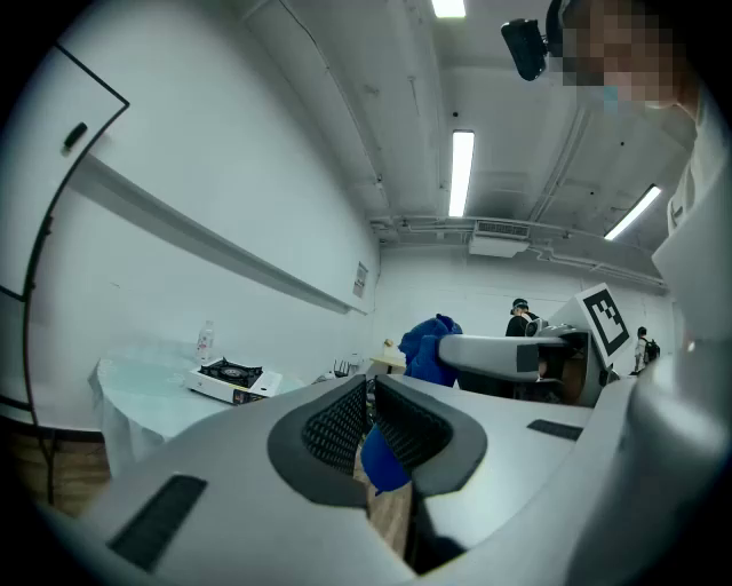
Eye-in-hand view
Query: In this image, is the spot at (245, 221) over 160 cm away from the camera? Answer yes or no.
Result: No.
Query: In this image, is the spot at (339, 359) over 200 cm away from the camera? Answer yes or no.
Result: Yes.
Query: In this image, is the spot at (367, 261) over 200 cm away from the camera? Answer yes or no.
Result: Yes.
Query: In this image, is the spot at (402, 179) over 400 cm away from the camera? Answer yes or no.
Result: No.
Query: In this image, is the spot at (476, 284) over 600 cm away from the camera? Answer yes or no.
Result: No.
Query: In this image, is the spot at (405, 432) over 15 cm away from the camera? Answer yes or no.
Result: No.
